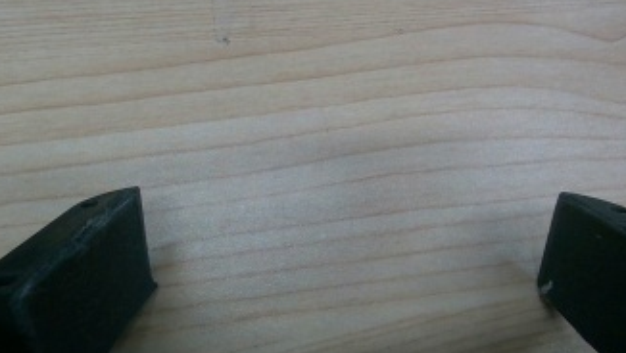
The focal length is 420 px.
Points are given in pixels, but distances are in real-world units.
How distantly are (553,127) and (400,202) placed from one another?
0.051 metres

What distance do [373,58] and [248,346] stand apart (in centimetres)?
8.9

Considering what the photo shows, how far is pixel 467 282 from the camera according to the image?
97 mm

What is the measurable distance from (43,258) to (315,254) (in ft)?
0.187

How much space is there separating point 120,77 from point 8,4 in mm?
52

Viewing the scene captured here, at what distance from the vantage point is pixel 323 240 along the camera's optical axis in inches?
3.97

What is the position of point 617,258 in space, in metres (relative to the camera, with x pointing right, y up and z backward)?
(0.051, -0.014, -0.069)

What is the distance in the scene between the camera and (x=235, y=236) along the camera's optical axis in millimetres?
101

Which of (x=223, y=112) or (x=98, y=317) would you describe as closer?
(x=98, y=317)

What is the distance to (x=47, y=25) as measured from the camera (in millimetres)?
131

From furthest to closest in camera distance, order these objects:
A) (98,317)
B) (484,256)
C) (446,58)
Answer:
(446,58)
(484,256)
(98,317)

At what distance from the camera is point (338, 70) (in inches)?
4.94

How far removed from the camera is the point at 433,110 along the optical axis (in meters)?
0.120

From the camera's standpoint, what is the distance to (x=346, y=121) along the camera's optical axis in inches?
4.61

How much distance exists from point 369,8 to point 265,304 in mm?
99

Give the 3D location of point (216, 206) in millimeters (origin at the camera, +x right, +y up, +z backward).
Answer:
(-24, -8, -104)

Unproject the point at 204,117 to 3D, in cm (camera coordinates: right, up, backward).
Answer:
(-3.0, 1.6, -11.6)

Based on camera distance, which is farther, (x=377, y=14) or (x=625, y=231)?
(x=377, y=14)

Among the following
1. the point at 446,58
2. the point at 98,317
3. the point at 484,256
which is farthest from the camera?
the point at 446,58

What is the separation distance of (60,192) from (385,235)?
0.083m

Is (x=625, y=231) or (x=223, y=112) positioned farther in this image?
(x=223, y=112)

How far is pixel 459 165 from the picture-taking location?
112 mm

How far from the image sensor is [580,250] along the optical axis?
77 millimetres
